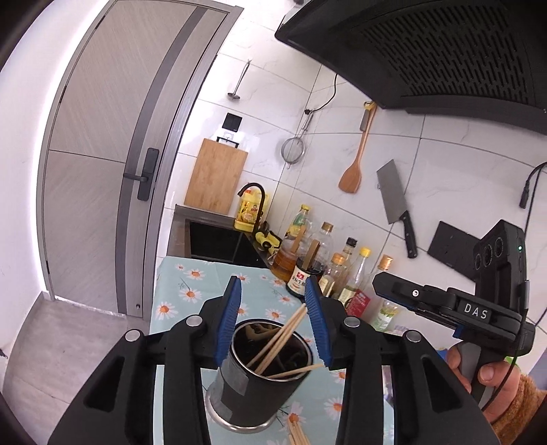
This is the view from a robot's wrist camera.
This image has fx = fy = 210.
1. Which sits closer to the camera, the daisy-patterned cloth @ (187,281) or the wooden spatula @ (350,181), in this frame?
Pretty sure it's the daisy-patterned cloth.
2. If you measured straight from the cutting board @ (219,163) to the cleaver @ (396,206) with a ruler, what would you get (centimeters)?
They're about 86 centimeters apart.
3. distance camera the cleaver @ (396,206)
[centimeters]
Depth: 52 centimeters.
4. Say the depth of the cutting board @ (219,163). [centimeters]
Its depth is about 104 centimeters.
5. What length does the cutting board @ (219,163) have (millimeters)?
Around 365 millimeters, longest side.
